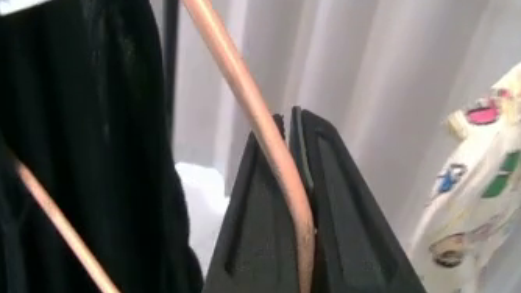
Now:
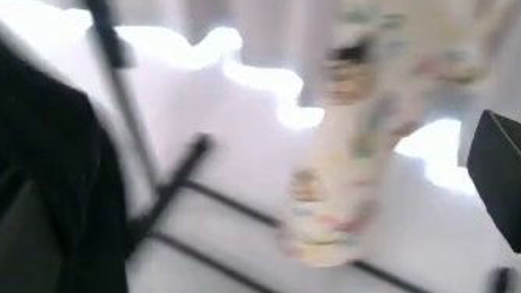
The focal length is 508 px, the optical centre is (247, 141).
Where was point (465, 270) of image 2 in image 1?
out of view
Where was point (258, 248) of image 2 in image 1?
out of view
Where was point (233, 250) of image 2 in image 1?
out of view
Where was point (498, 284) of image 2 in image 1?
out of view
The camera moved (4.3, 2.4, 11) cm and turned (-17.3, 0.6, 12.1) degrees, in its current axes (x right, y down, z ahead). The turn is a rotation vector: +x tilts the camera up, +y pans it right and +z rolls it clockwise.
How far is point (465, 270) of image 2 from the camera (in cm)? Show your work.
In image 1: out of view, so can't triangulate
Depth by eye ~ 104.8 cm
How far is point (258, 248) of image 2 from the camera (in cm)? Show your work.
In image 1: out of view, so can't triangulate
Depth by eye ~ 109.2 cm
